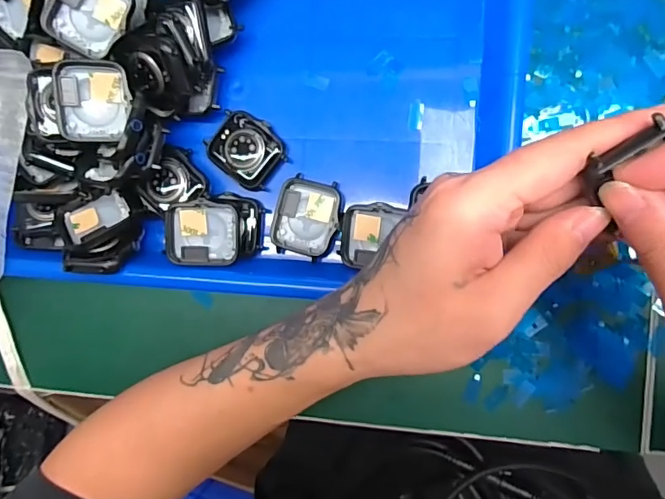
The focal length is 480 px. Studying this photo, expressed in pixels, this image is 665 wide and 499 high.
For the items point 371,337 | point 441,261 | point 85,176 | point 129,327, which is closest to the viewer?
point 441,261

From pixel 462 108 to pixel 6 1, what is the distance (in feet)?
0.901

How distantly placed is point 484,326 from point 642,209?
2.70 inches

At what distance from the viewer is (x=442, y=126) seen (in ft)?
0.931

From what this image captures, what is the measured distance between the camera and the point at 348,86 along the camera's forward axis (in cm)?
29.2

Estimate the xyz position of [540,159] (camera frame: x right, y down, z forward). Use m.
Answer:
(0.073, -0.032, 0.168)

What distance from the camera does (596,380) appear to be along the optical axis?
0.274 m

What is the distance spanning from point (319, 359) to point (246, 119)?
16.0cm

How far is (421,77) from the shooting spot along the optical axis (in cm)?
28.5

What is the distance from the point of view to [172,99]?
276 mm

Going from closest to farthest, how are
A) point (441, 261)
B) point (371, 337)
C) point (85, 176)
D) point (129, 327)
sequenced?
point (441, 261)
point (371, 337)
point (85, 176)
point (129, 327)

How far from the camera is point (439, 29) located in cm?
28.4

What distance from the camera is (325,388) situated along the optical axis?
219 millimetres

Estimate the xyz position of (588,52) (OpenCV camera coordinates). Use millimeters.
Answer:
(147, -113, 274)

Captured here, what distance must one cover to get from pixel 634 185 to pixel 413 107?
0.144 metres

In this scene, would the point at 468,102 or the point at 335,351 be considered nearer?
the point at 335,351

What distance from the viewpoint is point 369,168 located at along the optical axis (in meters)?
0.295

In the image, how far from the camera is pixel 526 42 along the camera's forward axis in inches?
9.98

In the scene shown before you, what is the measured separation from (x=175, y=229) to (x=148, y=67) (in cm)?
9.2

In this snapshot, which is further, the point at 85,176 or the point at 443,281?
the point at 85,176

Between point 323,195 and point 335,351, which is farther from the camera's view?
point 323,195

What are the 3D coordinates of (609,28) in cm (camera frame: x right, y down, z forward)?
(15.7, -12.5, 27.2)

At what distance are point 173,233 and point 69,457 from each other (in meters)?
0.136
